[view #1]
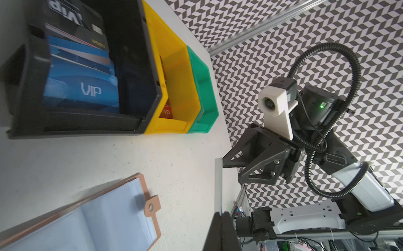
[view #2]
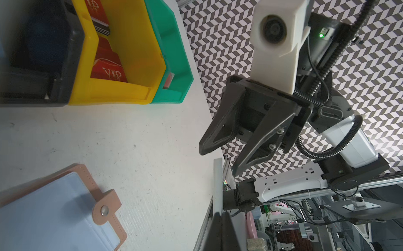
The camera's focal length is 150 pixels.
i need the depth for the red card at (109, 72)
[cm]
22.9 cm
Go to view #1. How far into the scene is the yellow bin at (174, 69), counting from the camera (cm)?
34.8 cm
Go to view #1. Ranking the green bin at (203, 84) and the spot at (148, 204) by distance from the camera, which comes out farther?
the green bin at (203, 84)
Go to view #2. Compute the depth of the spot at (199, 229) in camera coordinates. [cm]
36.8 cm
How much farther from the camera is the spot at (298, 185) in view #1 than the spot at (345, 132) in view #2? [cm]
49.8 cm
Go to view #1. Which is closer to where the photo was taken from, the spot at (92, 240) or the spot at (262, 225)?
the spot at (92, 240)
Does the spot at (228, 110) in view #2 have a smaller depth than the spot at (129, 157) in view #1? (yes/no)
yes
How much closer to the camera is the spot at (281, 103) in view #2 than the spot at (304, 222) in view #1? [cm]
23.6 cm
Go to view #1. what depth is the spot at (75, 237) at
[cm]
15.2 cm
